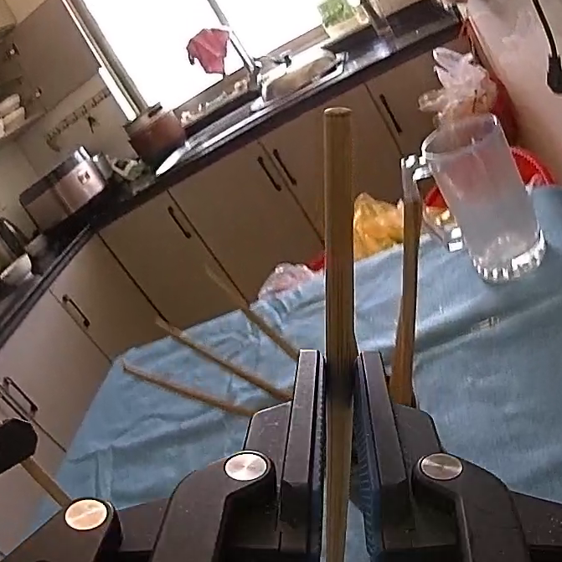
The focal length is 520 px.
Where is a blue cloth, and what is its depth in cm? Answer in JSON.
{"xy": [538, 376], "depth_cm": 38.1}
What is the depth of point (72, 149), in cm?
217.5
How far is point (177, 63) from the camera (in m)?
2.088
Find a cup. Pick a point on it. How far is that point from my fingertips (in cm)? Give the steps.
Where the fingertips would meet: pixel (334, 373), depth ~ 12.9 cm
Cup: pixel (467, 157), depth ~ 44.8 cm
Ahead = object depth - fingertip depth = 44.8 - 12.9 = 31.9 cm
Right of the fingertips ~ 12.2 cm
Down from the fingertips ~ -10.4 cm
Straight-line distance = sqrt(ahead**2 + right**2 + down**2) = sqrt(31.9**2 + 12.2**2 + (-10.4)**2) = 35.7 cm
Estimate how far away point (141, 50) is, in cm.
206.3
